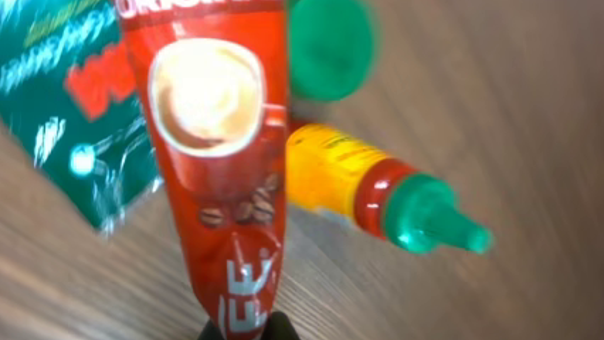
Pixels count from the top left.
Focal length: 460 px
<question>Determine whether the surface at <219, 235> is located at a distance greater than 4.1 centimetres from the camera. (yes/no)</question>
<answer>Yes</answer>
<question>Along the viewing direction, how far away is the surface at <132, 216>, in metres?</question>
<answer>Around 0.318 metres</answer>
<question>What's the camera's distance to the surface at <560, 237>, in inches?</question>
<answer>Around 27.0 inches</answer>
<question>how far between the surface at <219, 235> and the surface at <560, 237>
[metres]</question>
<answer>Around 0.729 metres</answer>
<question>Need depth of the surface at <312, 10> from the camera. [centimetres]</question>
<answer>Around 26.3 centimetres</answer>
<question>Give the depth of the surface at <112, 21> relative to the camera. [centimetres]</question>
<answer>Around 27.2 centimetres</answer>
